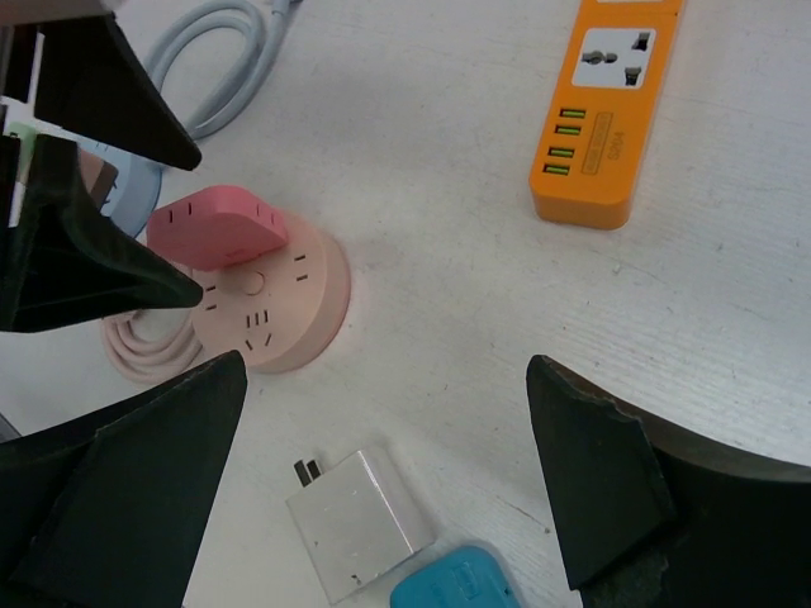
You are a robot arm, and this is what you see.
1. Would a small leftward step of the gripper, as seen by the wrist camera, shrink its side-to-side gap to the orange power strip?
no
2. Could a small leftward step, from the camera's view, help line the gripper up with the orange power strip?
no
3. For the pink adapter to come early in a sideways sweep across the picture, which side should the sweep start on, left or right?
left
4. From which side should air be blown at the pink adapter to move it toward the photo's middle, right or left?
left
